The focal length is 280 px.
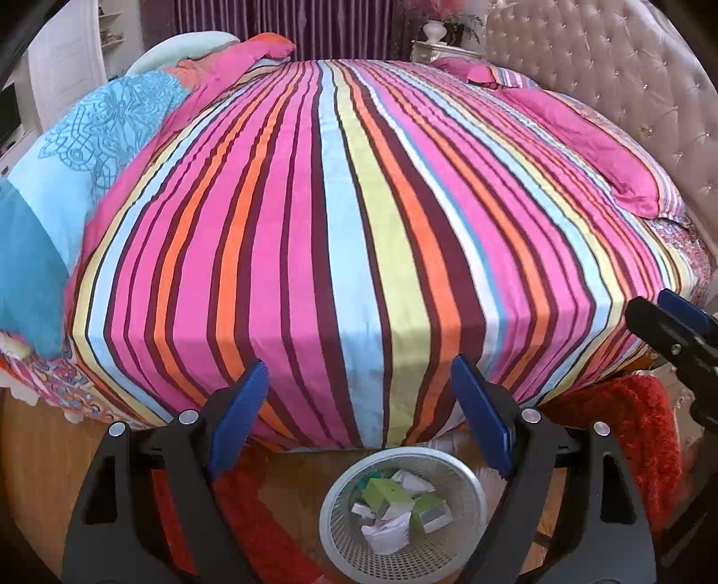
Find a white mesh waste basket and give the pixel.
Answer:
(467, 530)

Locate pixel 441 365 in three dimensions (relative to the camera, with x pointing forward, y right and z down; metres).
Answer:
(0.217, 0.068, 0.060)

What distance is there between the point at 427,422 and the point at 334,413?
132mm

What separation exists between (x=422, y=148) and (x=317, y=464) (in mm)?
651

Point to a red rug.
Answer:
[637,449]

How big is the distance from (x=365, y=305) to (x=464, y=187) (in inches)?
7.94

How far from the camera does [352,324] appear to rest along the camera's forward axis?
7.81 inches

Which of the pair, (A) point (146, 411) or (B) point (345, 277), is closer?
(B) point (345, 277)

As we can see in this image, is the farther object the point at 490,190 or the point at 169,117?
the point at 169,117

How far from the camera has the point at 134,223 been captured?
24.9 cm

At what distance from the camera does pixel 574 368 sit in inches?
11.31

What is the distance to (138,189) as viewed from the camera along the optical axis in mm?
298

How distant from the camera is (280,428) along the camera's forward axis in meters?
0.281

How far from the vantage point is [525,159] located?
1.224 ft

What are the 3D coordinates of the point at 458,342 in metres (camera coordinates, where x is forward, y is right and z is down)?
(0.207, 0.079, 0.039)

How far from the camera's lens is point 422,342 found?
203 millimetres

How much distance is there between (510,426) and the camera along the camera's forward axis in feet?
0.215

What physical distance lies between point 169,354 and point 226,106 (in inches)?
24.48
